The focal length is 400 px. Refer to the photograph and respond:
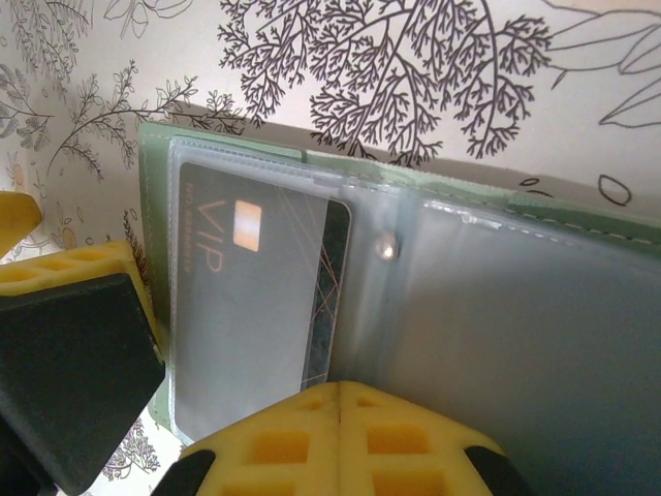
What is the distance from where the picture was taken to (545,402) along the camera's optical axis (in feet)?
0.233

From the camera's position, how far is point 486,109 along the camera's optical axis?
0.071 metres

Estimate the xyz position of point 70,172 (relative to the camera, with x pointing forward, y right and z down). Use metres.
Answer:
(0.167, -0.110, -0.032)

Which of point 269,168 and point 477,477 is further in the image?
point 269,168

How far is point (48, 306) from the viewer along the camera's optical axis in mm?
87

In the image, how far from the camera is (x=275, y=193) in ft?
0.314

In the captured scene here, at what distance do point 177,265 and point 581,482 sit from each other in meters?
0.113

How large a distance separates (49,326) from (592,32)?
0.117 metres

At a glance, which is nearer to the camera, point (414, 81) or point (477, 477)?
point (477, 477)

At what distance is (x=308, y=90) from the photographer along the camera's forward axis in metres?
0.092

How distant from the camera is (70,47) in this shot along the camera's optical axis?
0.499 feet

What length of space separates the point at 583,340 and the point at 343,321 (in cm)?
4.7

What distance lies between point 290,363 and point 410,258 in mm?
44

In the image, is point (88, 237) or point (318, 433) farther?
point (88, 237)

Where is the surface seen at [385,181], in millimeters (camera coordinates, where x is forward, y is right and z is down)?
(81, 11, -13)

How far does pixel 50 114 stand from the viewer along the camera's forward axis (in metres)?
0.171

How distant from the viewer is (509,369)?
7.4 cm
